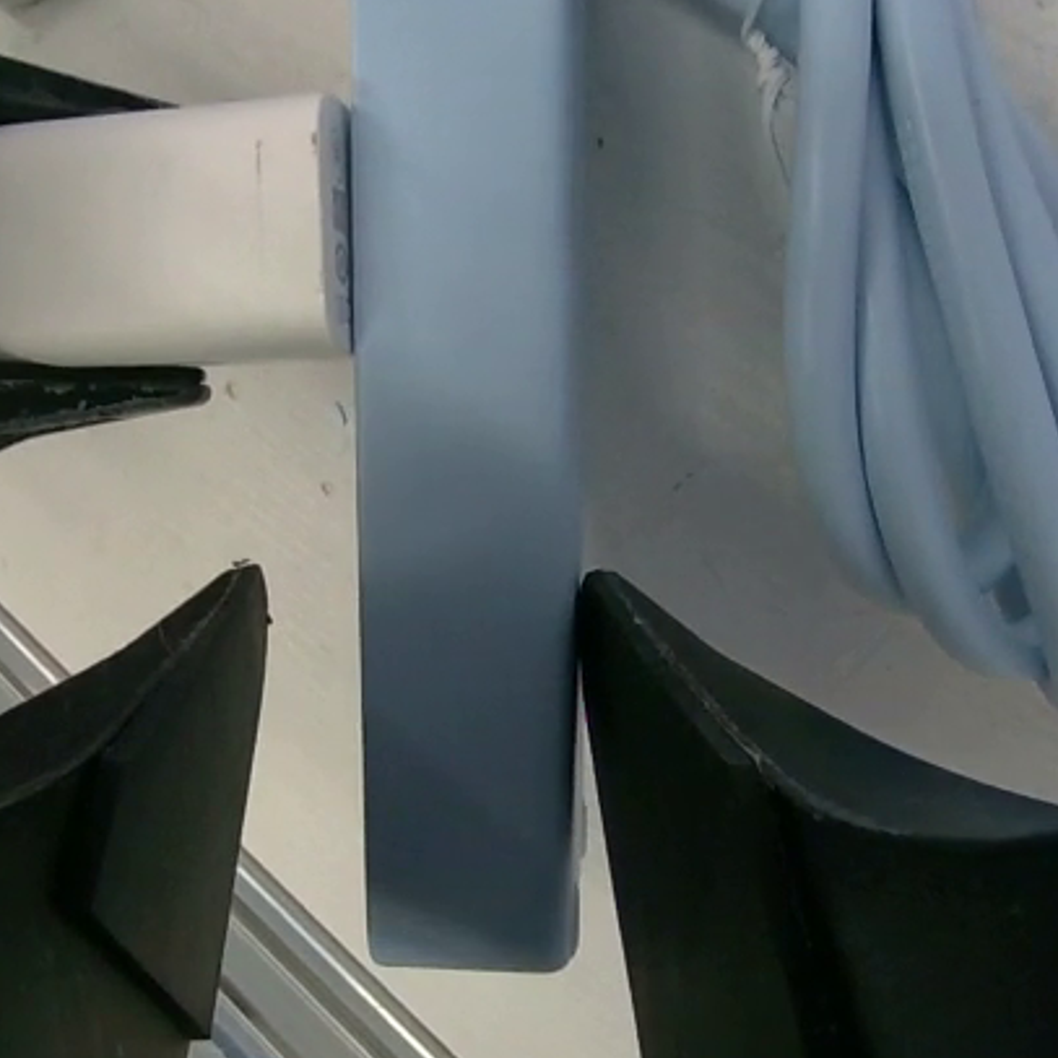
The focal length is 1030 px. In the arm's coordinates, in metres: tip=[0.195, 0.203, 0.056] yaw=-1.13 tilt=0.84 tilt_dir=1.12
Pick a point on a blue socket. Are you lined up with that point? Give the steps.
Blue socket: pixel (464, 479)
Where the gripper would land if lowered straight down: (546, 525)
Error right in the picture ≈ 0.015 m (measured in the arm's xy plane; from this camera angle, the point appears left of the landing spot)
Error up in the picture ≈ 0.023 m
Picture right, in the arm's axes = (cos(yaw), sin(yaw)) = (cos(-1.13), sin(-1.13)) = (0.427, -0.904)
Picture up, in the arm's axes = (-sin(yaw), cos(yaw)) = (0.904, 0.427)
Move = error right × picture right + error up × picture up = 0.015 × (0.427, -0.904) + 0.023 × (0.904, 0.427) = (0.027, -0.004) m
Goal = tip + move = (0.195, 0.203) + (0.027, -0.004) = (0.222, 0.199) m
Length of the move = √(0.027² + (-0.004)²) = 0.027 m
Lined up (within 0.02 m)? 0.027 ≥ 0.02, so no
